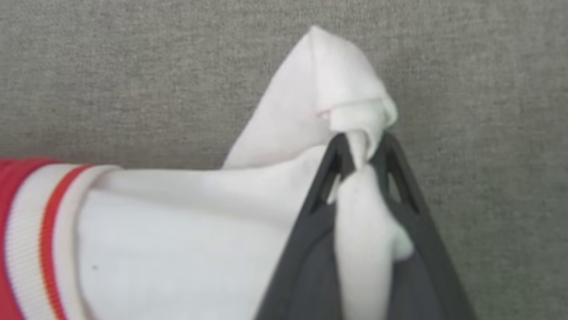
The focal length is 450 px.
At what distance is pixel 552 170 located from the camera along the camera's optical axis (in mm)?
133

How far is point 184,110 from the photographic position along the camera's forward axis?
177 mm

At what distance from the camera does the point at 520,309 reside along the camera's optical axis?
0.133m

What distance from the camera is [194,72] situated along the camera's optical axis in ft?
0.585

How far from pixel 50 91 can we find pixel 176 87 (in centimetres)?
5.8

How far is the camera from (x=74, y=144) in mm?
191

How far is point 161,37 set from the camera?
18.6 centimetres

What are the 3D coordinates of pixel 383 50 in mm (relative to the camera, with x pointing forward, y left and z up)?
(155, -36, 40)

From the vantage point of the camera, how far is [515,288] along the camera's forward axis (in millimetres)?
134

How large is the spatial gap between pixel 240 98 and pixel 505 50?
0.097 meters

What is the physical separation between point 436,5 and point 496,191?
0.070m

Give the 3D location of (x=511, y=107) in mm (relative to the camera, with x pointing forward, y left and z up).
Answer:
(139, -76, 17)

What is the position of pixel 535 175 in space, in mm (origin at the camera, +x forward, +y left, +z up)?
(135, -81, -5)

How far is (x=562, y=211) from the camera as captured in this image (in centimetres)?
13.1

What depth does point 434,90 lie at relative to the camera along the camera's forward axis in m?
0.148

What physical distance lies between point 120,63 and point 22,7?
65 mm

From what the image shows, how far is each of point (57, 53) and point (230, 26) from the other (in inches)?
3.12

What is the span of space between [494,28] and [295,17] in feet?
0.243
